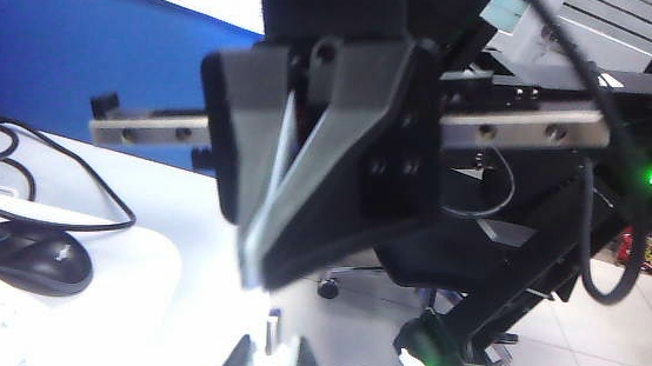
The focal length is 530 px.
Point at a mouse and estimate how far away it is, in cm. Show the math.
Position in the image: (39, 258)
Edges: (21, 288), (37, 225)
Apparent size = √((37 − 21)² + (288 − 225)²) = 65 px
Real size ≈ 5.9 cm
Depth = focal length × real size / apparent size = 530 × 5.9 / 65 = 48.1 cm
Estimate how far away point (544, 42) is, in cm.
205.6
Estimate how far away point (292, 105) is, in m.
0.15
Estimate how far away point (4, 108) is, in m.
0.72
